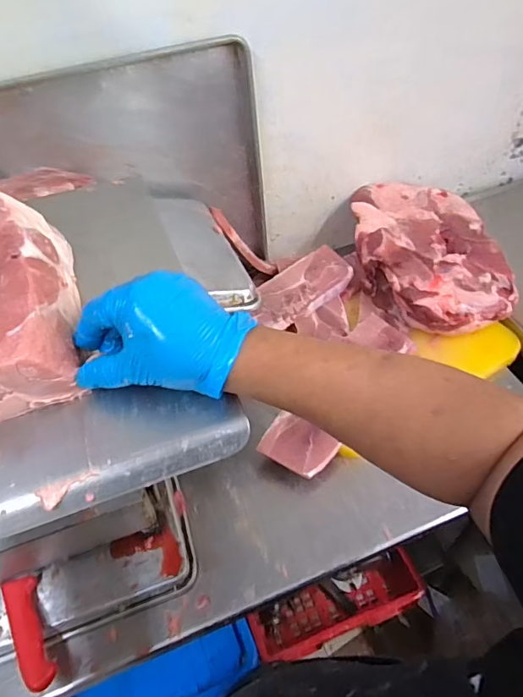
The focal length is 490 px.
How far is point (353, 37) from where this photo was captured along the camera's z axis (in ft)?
2.51

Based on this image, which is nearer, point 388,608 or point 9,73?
point 9,73

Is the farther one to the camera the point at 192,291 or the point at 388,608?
the point at 388,608

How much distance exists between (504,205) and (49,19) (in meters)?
0.97

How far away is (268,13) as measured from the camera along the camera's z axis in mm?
695

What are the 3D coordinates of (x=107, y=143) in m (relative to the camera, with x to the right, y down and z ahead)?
(-0.240, -0.319, 0.759)

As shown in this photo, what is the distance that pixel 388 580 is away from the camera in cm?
116.6

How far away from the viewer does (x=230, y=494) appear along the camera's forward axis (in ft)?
2.38

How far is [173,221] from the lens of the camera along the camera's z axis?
73.1cm

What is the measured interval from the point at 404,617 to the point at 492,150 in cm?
117.2

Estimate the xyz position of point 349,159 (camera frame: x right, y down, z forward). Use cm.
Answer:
(16.8, -35.9, 92.5)

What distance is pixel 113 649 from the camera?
0.60 m

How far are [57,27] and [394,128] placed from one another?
57.4 cm

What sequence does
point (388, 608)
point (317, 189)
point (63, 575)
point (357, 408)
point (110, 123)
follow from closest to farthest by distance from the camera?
point (357, 408) → point (63, 575) → point (110, 123) → point (317, 189) → point (388, 608)

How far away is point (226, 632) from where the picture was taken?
3.233 ft

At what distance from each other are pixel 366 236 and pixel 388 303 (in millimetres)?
129

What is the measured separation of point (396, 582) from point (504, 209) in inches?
35.59

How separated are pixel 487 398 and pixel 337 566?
0.41 meters

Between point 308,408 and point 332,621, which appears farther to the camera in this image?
point 332,621

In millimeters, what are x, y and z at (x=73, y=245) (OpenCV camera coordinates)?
(-201, -110, 521)

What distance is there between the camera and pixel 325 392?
0.35 metres

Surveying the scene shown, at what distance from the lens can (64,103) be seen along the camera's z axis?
696 millimetres

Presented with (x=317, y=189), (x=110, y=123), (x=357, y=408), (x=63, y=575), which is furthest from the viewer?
(x=317, y=189)
